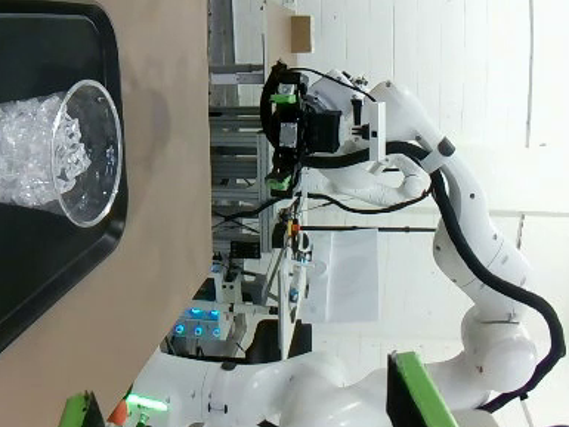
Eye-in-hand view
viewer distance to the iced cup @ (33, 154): 28 centimetres
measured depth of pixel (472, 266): 72 centimetres
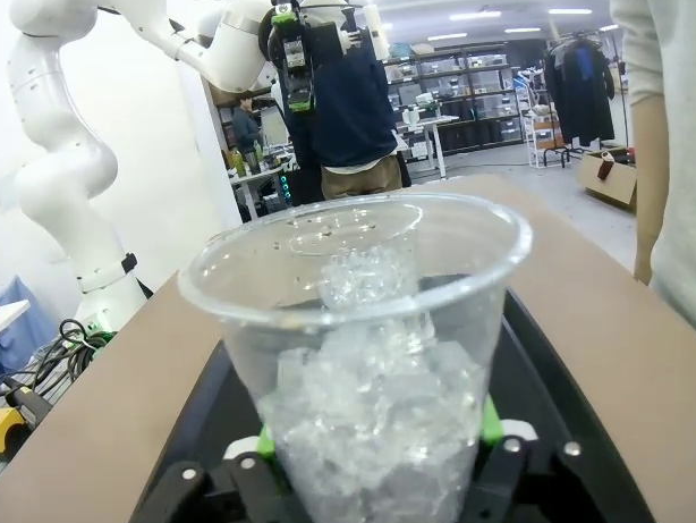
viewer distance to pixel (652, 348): 21 centimetres
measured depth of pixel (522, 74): 508 centimetres
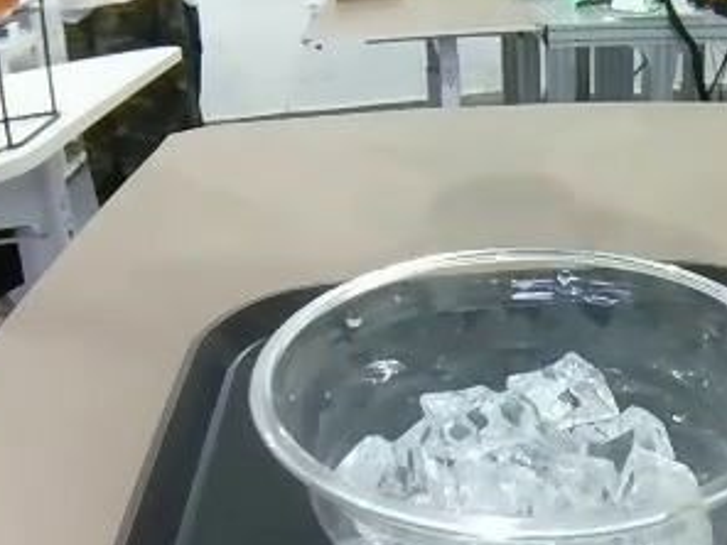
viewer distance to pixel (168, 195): 58 centimetres
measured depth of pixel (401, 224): 49 centimetres
